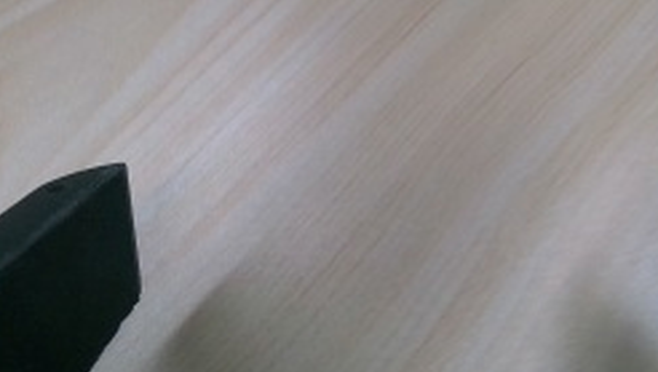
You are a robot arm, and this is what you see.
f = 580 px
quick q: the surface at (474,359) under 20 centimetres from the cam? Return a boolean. True
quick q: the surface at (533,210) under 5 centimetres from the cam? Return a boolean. False
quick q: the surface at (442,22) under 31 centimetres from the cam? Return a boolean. True
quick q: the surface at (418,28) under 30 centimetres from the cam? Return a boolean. True
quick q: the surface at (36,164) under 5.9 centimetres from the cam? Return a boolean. False
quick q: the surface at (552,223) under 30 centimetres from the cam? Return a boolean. True
